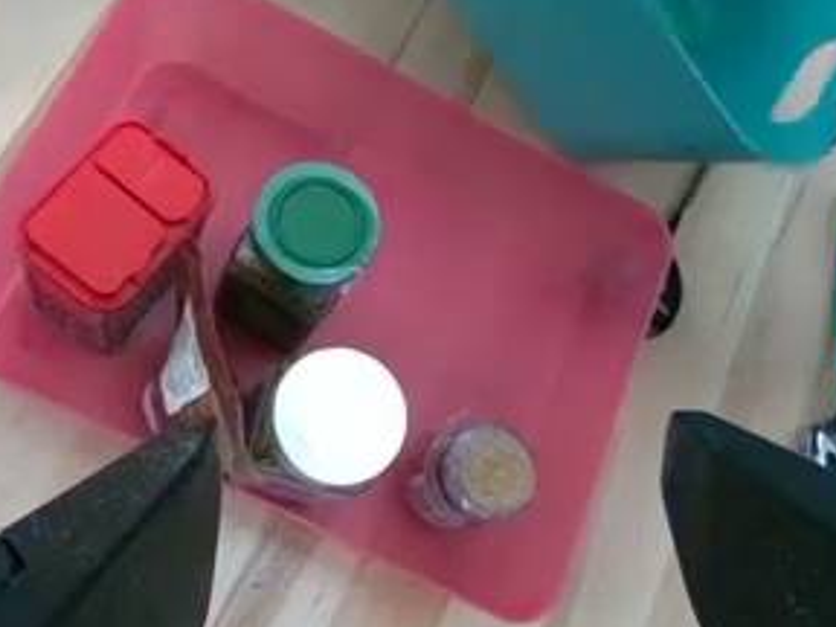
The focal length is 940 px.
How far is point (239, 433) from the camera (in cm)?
30.2
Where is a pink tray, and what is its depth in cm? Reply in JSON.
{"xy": [500, 303], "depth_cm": 44.9}
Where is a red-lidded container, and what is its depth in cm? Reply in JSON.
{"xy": [117, 216], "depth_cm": 32.9}
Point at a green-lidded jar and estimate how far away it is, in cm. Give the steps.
Location: (306, 251)
Opposite edges: (249, 229), (353, 281)
Size in the image = √((353 − 249)² + (281 − 229)²) = 116 px
Actual size ≈ 3.9 cm
Depth = focal length × actual size / size in the image = 940 × 3.9 / 116 = 31.6 cm
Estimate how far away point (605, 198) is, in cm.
41.2
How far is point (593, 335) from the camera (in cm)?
43.8
